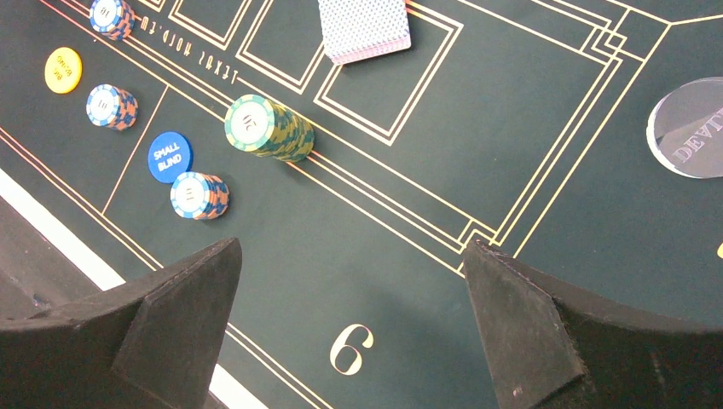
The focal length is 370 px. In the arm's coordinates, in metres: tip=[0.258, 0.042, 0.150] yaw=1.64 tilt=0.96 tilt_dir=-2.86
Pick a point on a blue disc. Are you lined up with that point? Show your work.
Blue disc: pixel (169, 152)
Where the gripper would land if lowered vertically: (406, 238)
Gap right in the image ≈ -0.223 m
Gap up in the image ≈ 0.078 m
Image right, in the arm's axes = (cos(yaw), sin(yaw)) = (cos(1.64), sin(1.64)) = (-0.069, 0.998)
Image up, in the arm's axes = (-sin(yaw), cos(yaw)) = (-0.998, -0.069)
Move = gap right · image right + gap up · image up = -0.223 · (-0.069, 0.998) + 0.078 · (-0.998, -0.069) = (-0.062, -0.228) m
Goal = tip + move = (0.258, 0.042) + (-0.062, -0.228) = (0.196, -0.186) m
Length of the move = √((-0.062)² + (-0.228)²) = 0.236 m
Lined up (within 0.02 m)? 0.236 ≥ 0.02, so no
